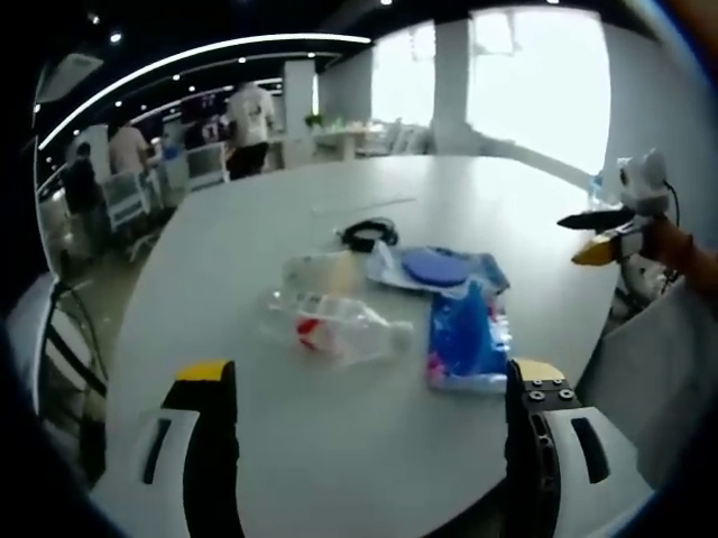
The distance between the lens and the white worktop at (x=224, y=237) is 46.4 centimetres.
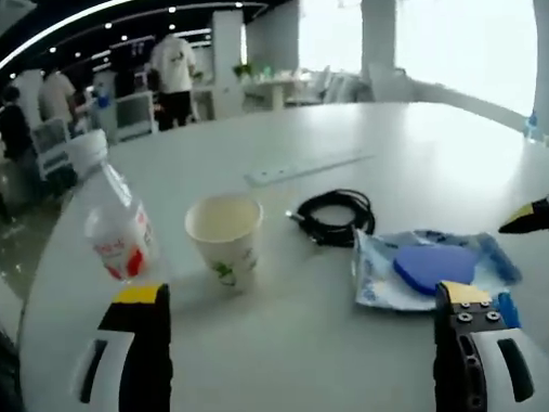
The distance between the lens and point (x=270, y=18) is 410.9 centimetres.
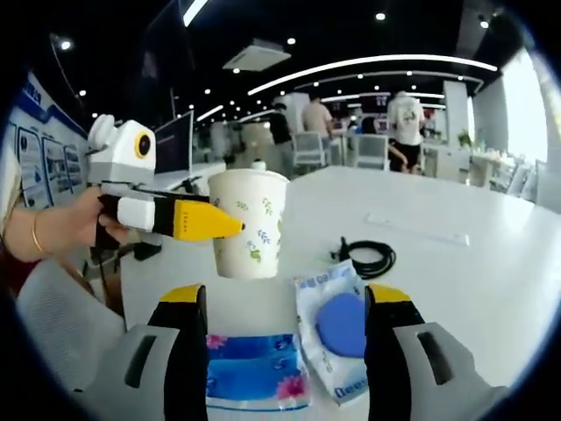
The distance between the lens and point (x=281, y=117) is 324.1 centimetres.
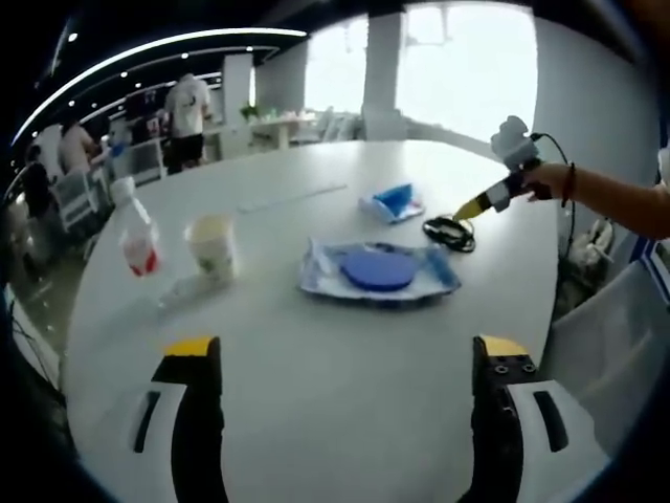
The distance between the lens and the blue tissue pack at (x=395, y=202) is 47.2 centimetres.
